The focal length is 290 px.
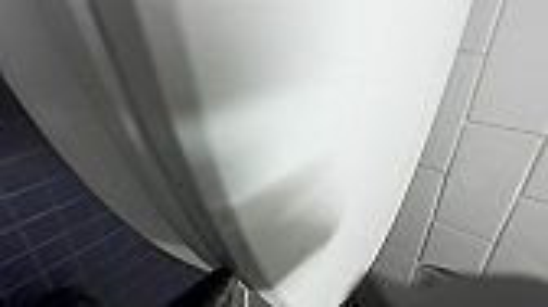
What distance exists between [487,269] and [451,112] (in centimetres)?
19.7

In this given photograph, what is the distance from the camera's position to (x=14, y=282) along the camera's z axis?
463mm

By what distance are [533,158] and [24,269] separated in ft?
2.329

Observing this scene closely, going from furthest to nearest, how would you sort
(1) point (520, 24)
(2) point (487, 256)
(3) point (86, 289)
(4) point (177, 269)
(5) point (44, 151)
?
1. (4) point (177, 269)
2. (3) point (86, 289)
3. (5) point (44, 151)
4. (2) point (487, 256)
5. (1) point (520, 24)

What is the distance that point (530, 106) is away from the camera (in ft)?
0.933

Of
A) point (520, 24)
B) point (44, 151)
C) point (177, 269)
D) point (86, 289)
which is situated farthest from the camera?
point (177, 269)

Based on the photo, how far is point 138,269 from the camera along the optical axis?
64.9 centimetres

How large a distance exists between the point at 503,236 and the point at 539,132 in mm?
122

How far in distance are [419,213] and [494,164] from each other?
10.2 centimetres

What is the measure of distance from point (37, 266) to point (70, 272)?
59 mm

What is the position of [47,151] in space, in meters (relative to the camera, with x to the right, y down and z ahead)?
(-0.348, -0.015, 0.453)

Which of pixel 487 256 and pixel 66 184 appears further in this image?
pixel 66 184

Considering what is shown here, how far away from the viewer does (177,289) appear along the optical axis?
0.763 metres

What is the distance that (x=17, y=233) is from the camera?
0.449 meters

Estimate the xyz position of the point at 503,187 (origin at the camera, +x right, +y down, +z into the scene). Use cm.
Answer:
(25.2, 2.8, 31.4)

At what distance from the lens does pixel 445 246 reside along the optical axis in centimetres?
37.0

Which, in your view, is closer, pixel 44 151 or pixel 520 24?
pixel 520 24

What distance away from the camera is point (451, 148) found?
0.330 meters

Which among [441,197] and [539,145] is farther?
[441,197]

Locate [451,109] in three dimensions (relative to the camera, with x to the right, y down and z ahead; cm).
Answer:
(19.9, -5.7, 32.0)

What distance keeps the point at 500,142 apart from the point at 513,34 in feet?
0.344

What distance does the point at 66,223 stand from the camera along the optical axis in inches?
19.82

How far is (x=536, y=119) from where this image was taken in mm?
284
